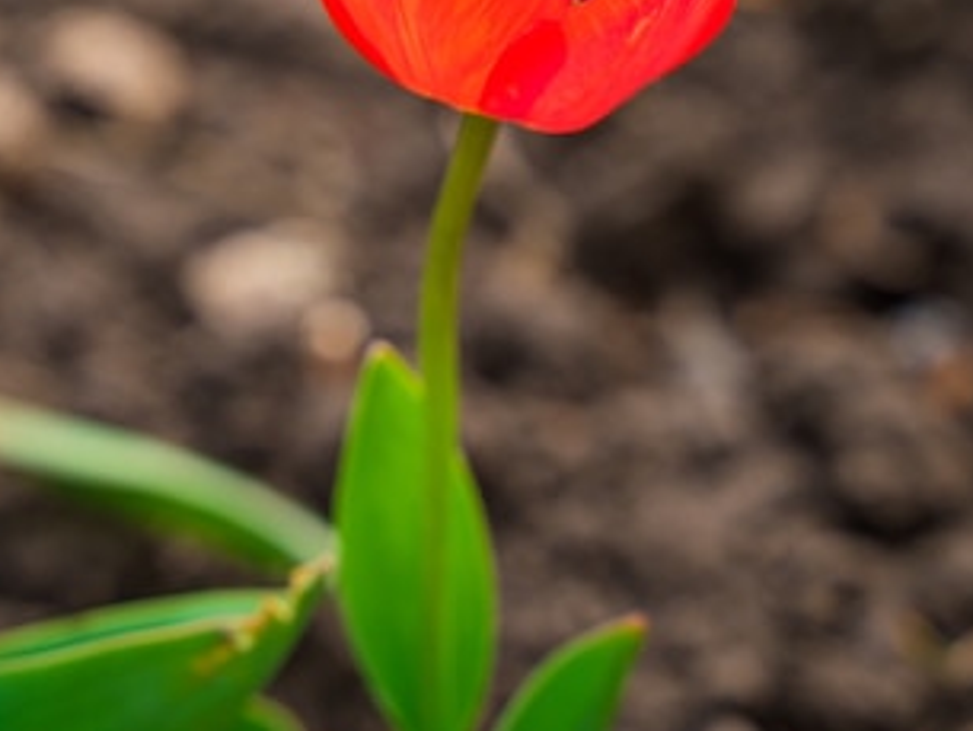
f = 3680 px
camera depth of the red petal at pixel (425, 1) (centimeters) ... 42.0
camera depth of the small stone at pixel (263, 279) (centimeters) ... 62.0
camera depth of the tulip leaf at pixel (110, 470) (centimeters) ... 55.7
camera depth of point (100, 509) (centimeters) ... 57.3
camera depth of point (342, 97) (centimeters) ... 66.3
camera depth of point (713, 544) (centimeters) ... 58.2
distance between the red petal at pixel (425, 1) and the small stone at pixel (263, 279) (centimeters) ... 20.6
